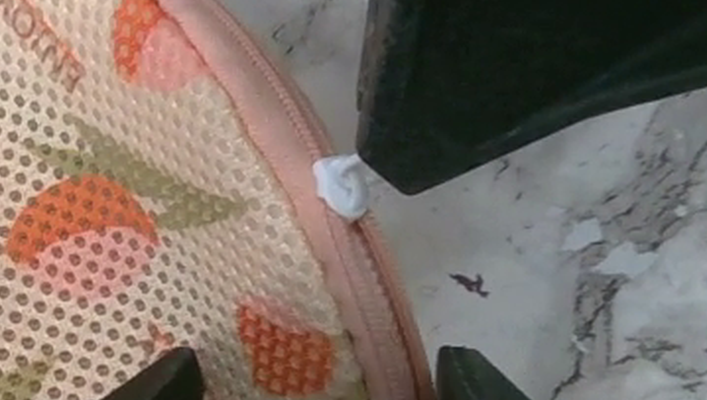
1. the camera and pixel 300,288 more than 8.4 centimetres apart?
yes
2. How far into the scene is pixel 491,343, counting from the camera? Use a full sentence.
Pixel 491,343 has a depth from the camera of 18.5 centimetres.
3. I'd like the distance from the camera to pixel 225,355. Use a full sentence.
Pixel 225,355 appears at a camera distance of 14.2 centimetres.
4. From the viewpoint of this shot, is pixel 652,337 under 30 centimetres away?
yes
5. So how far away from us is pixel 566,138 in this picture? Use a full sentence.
The depth of pixel 566,138 is 18.0 centimetres.
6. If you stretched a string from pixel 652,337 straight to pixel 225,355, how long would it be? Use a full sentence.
Pixel 652,337 and pixel 225,355 are 9.3 centimetres apart.
